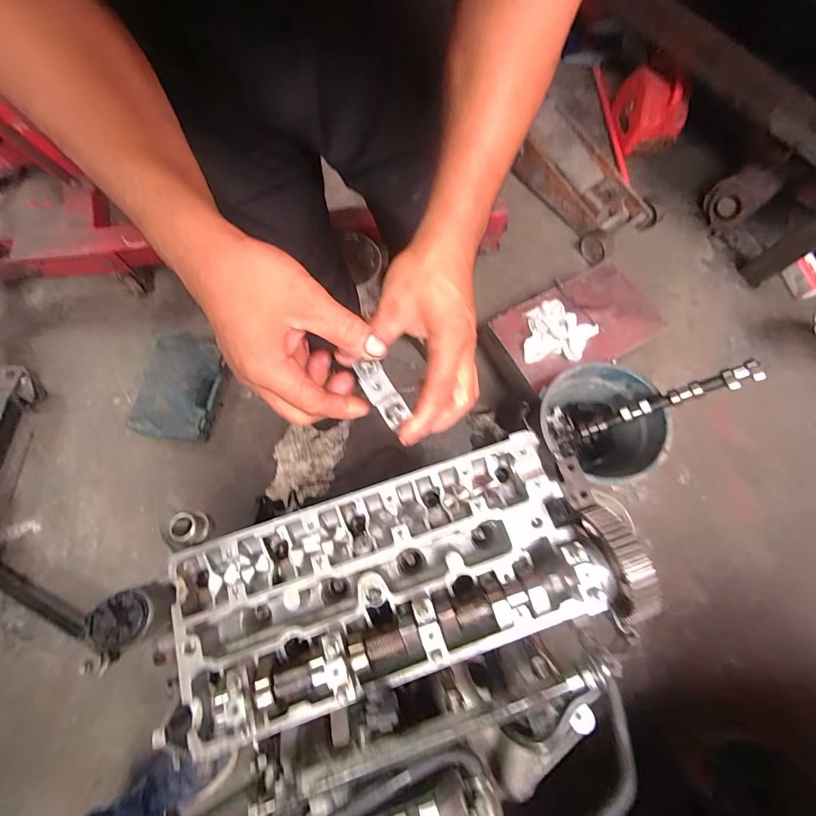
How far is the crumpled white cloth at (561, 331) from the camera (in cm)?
96.1
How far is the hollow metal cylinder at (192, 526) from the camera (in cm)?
42.1
